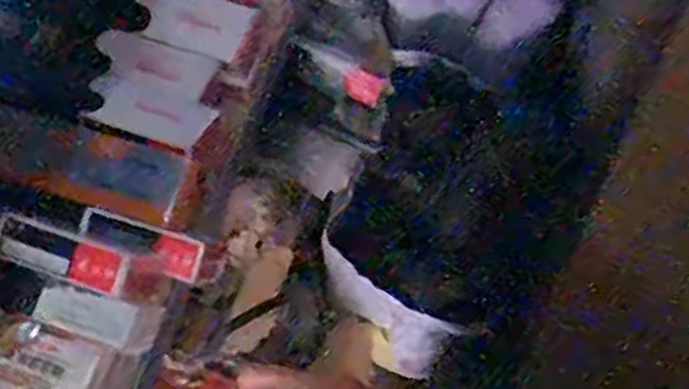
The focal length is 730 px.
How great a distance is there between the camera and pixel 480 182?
795mm

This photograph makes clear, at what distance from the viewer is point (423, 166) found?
0.816 meters

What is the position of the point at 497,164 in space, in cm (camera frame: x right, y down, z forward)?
(16.5, -3.2, 78.3)

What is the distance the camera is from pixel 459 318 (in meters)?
0.786

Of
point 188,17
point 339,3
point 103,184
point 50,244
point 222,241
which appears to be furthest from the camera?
point 339,3

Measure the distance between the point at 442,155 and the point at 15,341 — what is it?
1.683 ft

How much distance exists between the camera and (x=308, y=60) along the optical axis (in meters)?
0.819

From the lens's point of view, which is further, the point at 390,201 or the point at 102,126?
the point at 390,201

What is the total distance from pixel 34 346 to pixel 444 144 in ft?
1.670

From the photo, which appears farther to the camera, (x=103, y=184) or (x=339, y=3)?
(x=339, y=3)

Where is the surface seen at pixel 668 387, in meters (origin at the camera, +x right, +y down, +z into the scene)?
(0.301, 0.178, 0.675)

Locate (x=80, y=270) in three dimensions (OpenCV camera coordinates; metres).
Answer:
(-0.147, 0.042, 0.404)

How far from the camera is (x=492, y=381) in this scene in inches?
29.99

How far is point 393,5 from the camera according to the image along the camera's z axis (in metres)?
0.881

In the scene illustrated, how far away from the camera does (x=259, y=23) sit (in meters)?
0.556

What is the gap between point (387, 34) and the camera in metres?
0.891

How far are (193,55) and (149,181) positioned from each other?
0.387 ft

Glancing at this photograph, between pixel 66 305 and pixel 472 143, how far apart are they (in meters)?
0.504

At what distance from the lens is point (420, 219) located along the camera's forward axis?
0.811 meters

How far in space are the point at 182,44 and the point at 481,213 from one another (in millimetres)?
400

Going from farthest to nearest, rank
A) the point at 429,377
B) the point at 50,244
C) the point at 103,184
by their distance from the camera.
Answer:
1. the point at 429,377
2. the point at 103,184
3. the point at 50,244

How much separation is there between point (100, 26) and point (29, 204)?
5.75 inches

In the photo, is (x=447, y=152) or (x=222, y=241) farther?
(x=447, y=152)
